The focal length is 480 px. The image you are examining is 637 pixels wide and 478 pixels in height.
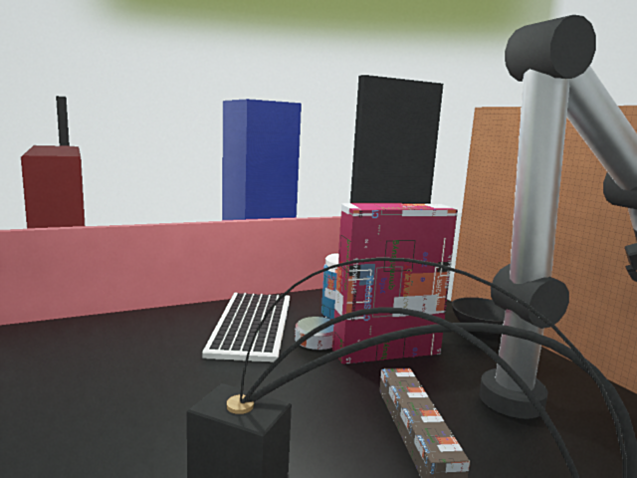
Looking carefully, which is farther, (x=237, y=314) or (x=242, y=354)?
(x=237, y=314)

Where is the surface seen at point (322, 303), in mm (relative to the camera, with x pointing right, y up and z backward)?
(10, -139, -1041)

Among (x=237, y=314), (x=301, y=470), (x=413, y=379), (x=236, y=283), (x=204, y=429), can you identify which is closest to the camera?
(x=204, y=429)

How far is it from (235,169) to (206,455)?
7.421 ft

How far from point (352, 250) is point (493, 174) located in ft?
2.176

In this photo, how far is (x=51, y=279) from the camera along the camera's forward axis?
1.065 metres

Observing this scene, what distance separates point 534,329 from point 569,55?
0.369m

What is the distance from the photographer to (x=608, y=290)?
1.019 metres

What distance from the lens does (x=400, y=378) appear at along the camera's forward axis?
2.381ft

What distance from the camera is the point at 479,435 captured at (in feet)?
2.180

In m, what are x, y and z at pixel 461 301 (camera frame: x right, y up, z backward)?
(0.318, -0.138, -1.072)

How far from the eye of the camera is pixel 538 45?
1.935 feet

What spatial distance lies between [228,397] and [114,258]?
2.245 ft

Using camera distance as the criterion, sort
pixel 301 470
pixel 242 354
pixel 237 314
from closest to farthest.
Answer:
pixel 301 470, pixel 242 354, pixel 237 314

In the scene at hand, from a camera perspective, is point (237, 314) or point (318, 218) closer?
point (237, 314)

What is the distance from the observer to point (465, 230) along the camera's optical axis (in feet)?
4.551

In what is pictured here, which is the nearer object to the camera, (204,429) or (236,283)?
(204,429)

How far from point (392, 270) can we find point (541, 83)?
367mm

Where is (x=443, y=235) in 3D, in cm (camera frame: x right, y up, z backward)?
(21.8, 0.6, -84.1)

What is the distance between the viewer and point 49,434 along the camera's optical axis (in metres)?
0.619

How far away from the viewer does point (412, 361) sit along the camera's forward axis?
865 mm

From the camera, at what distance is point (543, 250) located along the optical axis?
663mm

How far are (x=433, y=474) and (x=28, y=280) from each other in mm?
926
